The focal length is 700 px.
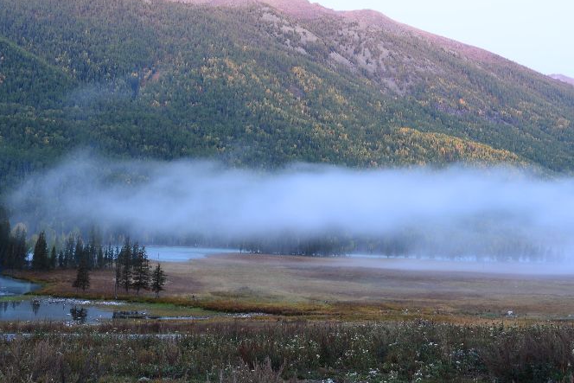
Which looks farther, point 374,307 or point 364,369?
point 374,307

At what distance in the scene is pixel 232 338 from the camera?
21.7 metres

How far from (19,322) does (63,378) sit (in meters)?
21.1

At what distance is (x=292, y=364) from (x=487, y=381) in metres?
4.27

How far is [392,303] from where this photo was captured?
78917 mm

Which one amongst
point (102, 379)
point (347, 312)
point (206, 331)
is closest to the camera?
point (102, 379)

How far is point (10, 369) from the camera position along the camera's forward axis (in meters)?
13.1

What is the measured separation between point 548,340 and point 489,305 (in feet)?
211

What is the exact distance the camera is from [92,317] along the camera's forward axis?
181 ft

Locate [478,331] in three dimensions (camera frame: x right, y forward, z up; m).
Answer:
(6.55, 24.75, -4.77)

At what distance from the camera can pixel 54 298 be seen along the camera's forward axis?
76.4 meters

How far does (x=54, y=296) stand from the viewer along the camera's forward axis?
260 feet

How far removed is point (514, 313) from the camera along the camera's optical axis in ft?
223

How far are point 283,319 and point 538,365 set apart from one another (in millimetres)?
37994

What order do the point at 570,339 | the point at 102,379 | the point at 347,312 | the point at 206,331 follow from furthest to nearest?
the point at 347,312, the point at 206,331, the point at 570,339, the point at 102,379

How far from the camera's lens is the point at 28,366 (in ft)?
47.2

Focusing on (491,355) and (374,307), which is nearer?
(491,355)

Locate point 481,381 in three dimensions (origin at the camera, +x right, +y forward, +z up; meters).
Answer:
(4.08, 15.31, -3.99)

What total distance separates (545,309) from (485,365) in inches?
2522

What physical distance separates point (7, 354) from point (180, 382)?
436 centimetres

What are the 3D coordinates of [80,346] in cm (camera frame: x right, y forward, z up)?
(-578, 1981, -431)

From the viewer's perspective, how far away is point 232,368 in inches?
550

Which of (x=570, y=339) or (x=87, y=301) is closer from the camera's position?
(x=570, y=339)
